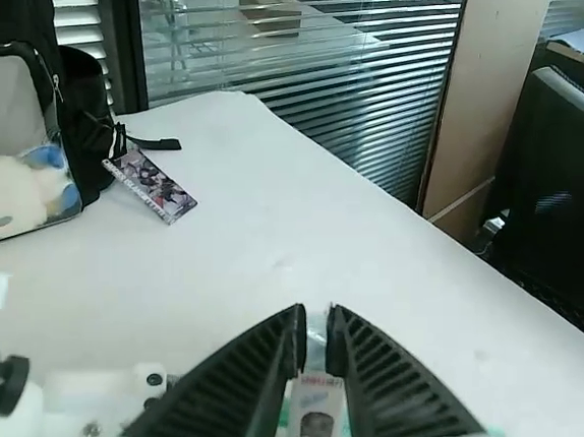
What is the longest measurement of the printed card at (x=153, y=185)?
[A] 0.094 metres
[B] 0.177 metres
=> [A] 0.094 metres
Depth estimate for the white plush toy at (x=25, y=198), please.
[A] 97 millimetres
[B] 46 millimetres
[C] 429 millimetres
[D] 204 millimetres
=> [C] 429 millimetres
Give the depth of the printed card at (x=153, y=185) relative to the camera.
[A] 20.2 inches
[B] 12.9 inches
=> [A] 20.2 inches
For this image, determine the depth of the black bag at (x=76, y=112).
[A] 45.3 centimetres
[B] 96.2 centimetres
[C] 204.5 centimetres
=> [A] 45.3 centimetres
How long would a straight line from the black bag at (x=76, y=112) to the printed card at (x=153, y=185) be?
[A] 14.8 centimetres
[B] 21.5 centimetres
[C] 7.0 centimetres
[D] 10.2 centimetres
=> [D] 10.2 centimetres
